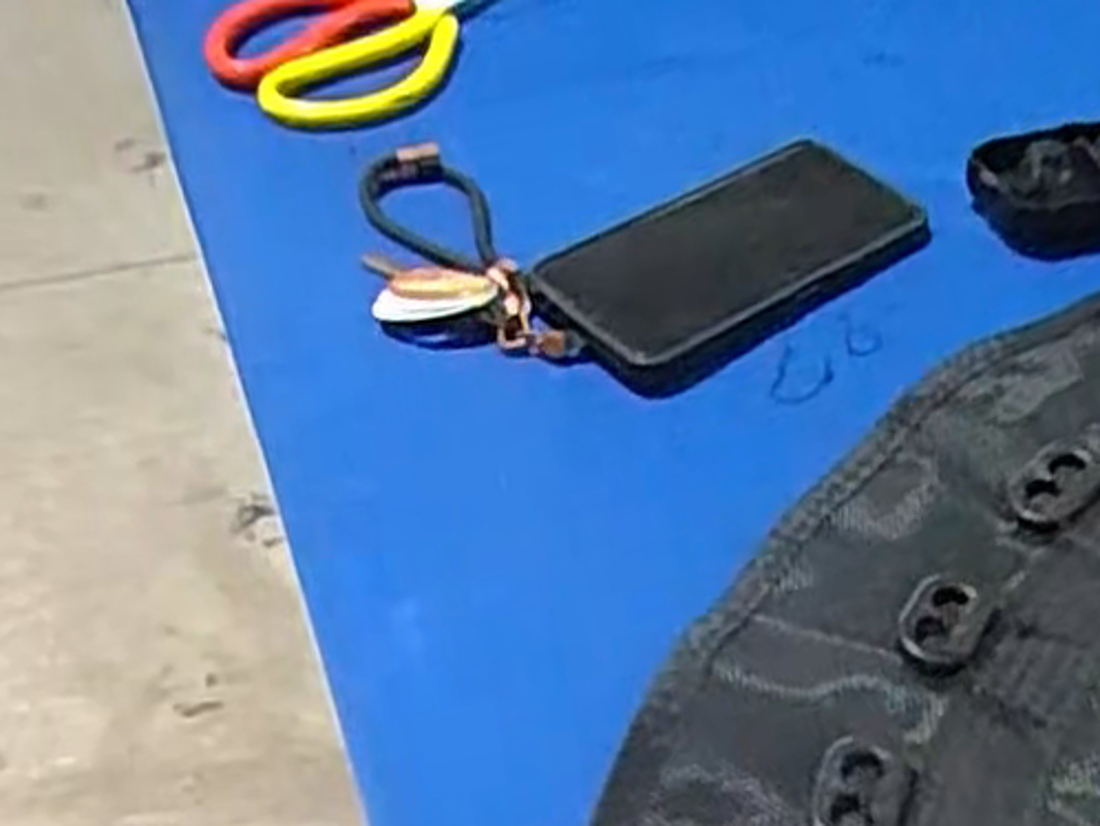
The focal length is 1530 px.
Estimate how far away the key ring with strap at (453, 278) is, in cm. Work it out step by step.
Endpoints: (408, 146), (550, 363)
Real size: about 10.6 cm
Apparent size = sqrt((550 - 408)^2 + (363 - 146)^2) = 259 px
Depth = focal length * real size / apparent size = 1530 * 10.6 / 259 = 62.6 cm
